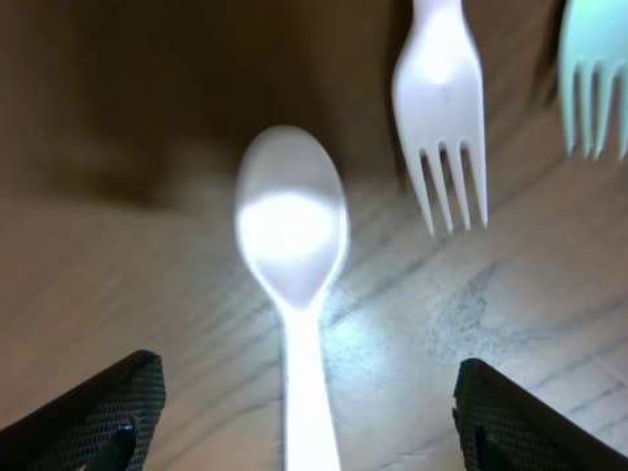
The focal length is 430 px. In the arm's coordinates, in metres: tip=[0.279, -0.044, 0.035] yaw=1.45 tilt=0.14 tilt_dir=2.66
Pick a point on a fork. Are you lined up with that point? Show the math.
Fork: pixel (436, 80)
Going straight down, the gripper lands at: (299, 307)
Gap right in the image: about 0.038 m
Gap up in the image: about 0.068 m
Image right, in the arm's axes = (cos(yaw), sin(yaw)) = (cos(1.45), sin(1.45)) = (0.121, 0.993)
Image up, in the arm's axes = (-sin(yaw), cos(yaw)) = (-0.993, 0.121)
Move = gap right * image right + gap up * image up = 0.038 * (0.121, 0.993) + 0.068 * (-0.993, 0.121) = (-0.063, 0.046) m
Goal = tip + move = (0.279, -0.044) + (-0.063, 0.046) = (0.216, 0.002) m
Distance to move = sqrt((-0.063)^2 + 0.046^2) = 0.078 m
Lined up (within 0.02 m)? 0.078 >= 0.02, so no
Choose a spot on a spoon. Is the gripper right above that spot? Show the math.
Spoon: pixel (291, 211)
Going straight down, the gripper lands at: (299, 307)
Gap right in the image: about -0.003 m
Gap up in the image: about 0.031 m
Image right, in the arm's axes = (cos(yaw), sin(yaw)) = (cos(1.45), sin(1.45)) = (0.121, 0.993)
Image up, in the arm's axes = (-sin(yaw), cos(yaw)) = (-0.993, 0.121)
Move = gap right * image right + gap up * image up = -0.003 * (0.121, 0.993) + 0.031 * (-0.993, 0.121) = (-0.031, 0.001) m
Goal = tip + move = (0.279, -0.044) + (-0.031, 0.001) = (0.248, -0.043) m
Distance to move = sqrt((-0.031)^2 + 0.001^2) = 0.031 m
Lined up (within 0.02 m)? 0.031 >= 0.02, so no
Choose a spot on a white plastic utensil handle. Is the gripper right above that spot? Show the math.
White plastic utensil handle: pixel (308, 424)
Going straight down, the gripper lands at: (299, 307)
Gap right in the image: about 0.004 m
Gap up in the image: about -0.054 m
Image right, in the arm's axes = (cos(yaw), sin(yaw)) = (cos(1.45), sin(1.45)) = (0.121, 0.993)
Image up, in the arm's axes = (-sin(yaw), cos(yaw)) = (-0.993, 0.121)
Move = gap right * image right + gap up * image up = 0.004 * (0.121, 0.993) + (-0.054) * (-0.993, 0.121) = (0.054, -0.003) m
Goal = tip + move = (0.279, -0.044) + (0.054, -0.003) = (0.333, -0.047) m
Distance to move = sqrt(0.054^2 + (-0.003)^2) = 0.054 m
Lined up (within 0.02 m)? 0.054 >= 0.02, so no
